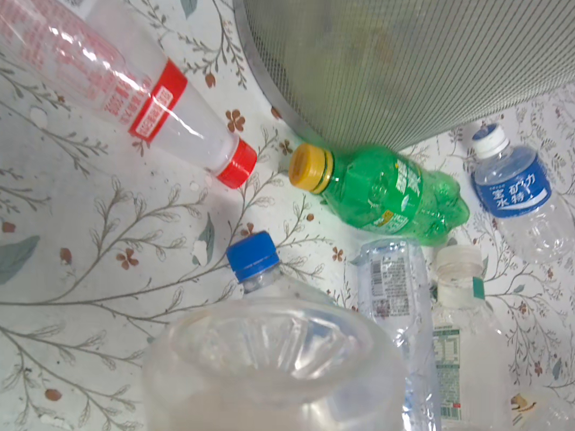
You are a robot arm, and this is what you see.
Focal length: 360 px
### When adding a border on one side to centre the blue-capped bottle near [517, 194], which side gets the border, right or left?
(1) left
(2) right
2

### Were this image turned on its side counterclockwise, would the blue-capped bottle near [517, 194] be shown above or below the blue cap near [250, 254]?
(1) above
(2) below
1

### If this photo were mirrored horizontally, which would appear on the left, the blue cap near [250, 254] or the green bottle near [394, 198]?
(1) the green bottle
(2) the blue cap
1

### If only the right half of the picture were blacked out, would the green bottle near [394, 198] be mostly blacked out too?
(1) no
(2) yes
2

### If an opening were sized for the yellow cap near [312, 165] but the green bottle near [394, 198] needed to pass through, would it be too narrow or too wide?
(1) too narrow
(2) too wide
1

